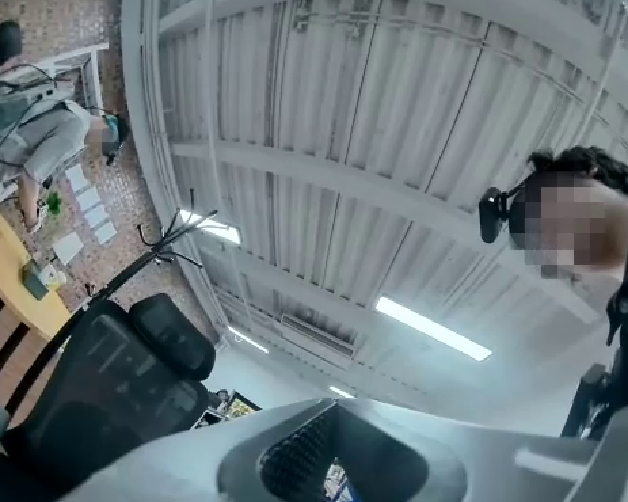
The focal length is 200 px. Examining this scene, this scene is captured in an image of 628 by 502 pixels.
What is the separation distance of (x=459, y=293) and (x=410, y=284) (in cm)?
53.0

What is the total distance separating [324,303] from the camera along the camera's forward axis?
8.715 feet

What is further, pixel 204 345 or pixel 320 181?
pixel 320 181

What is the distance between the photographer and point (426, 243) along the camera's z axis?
175.9 cm

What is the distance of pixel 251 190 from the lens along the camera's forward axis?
2512 mm

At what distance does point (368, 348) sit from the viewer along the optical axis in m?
2.928

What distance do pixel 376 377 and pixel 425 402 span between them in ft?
3.367

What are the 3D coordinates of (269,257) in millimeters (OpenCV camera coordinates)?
(-661, 81, 3022)

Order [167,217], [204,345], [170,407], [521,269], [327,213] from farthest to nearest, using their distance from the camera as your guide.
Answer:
[167,217] → [327,213] → [521,269] → [204,345] → [170,407]

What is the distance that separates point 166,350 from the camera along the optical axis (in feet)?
1.796

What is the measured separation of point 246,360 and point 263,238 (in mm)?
3135

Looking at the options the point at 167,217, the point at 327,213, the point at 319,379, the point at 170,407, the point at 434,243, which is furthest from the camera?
the point at 319,379

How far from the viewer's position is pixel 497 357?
181.0cm

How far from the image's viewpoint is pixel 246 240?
308.6 cm

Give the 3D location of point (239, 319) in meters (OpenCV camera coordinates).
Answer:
(-1.682, 1.472, 4.255)

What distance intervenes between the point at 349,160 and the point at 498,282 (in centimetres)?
181.1

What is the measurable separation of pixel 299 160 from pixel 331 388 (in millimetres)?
3916

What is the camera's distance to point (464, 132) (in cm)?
118.9

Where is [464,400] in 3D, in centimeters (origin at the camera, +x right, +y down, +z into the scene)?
(251.7, 240.6, 229.4)

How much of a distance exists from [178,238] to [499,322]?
2.877m

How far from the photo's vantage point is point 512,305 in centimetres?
150.3

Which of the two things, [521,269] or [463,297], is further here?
[463,297]

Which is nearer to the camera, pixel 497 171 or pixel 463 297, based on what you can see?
pixel 497 171
